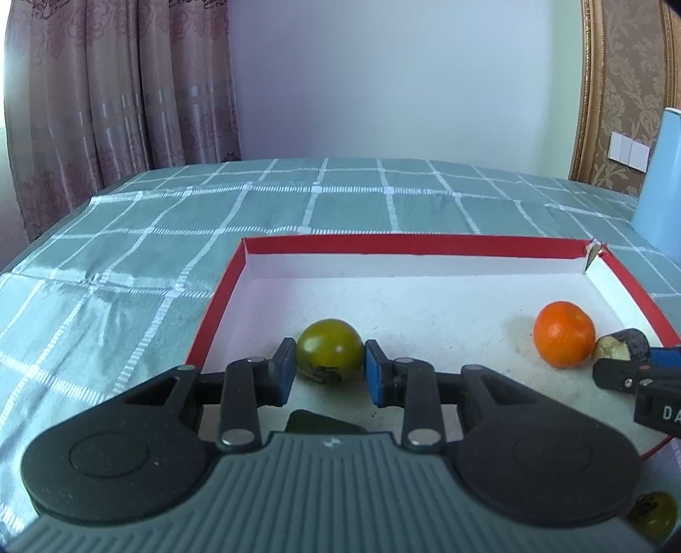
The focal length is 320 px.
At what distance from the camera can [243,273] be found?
0.221 meters

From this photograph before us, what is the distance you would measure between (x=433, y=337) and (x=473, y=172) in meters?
0.415

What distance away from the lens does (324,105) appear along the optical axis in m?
1.001

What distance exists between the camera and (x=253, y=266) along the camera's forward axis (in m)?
0.234

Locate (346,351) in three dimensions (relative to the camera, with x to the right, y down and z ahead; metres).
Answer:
(0.007, 0.037, 0.143)

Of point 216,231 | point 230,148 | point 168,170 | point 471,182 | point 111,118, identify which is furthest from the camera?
point 230,148

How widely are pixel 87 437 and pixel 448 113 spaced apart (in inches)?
42.81

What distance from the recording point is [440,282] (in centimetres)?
23.2

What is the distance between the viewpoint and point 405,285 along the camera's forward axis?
0.230 meters

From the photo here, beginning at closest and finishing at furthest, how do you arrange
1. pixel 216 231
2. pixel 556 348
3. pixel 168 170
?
pixel 556 348 < pixel 216 231 < pixel 168 170

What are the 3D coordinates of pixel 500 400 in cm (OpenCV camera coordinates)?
(4.9, 3.8, 7.8)

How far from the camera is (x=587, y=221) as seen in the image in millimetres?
348

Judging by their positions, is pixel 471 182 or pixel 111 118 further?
pixel 111 118

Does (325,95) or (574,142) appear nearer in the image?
(574,142)

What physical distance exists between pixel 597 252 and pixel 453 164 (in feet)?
1.149

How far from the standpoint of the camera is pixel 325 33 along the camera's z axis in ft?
2.791

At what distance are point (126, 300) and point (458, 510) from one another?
0.260 m

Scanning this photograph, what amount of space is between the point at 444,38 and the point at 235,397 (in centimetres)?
107.8

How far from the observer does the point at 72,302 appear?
0.698ft

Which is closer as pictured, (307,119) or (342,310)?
(342,310)

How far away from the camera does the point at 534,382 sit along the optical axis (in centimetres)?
15.3

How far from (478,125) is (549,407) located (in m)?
1.041

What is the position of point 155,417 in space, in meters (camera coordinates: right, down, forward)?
(-0.042, 0.035, 0.061)
